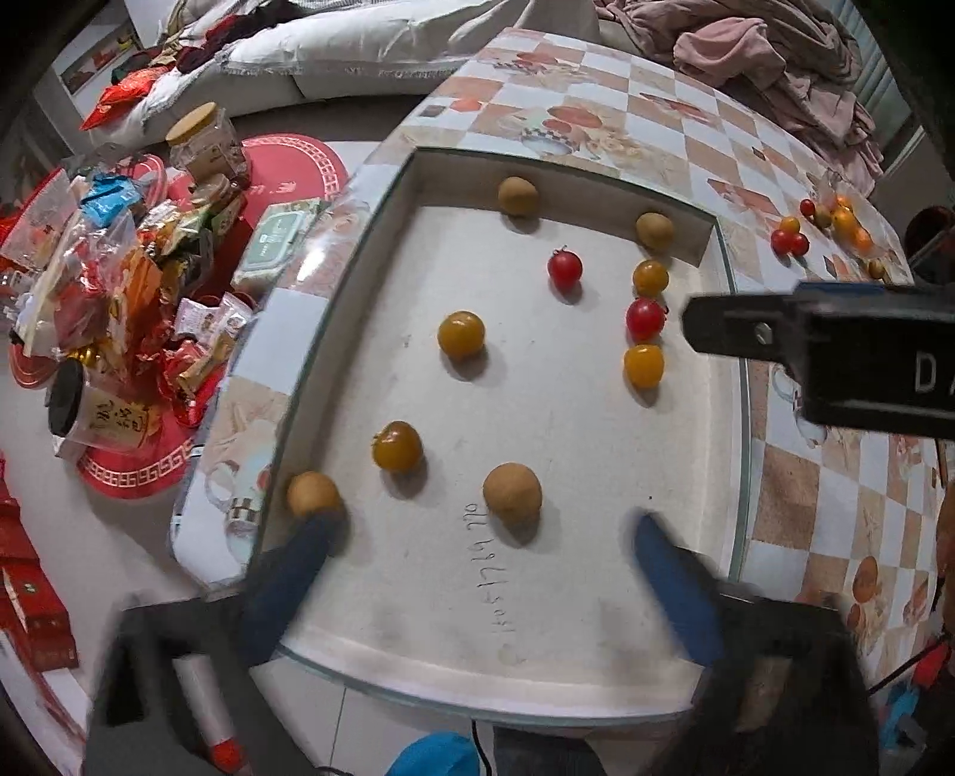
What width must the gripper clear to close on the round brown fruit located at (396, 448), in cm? 2.1 centimeters.
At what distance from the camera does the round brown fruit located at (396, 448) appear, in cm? 15.0 centimeters.
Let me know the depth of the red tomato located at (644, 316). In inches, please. 6.9 inches.
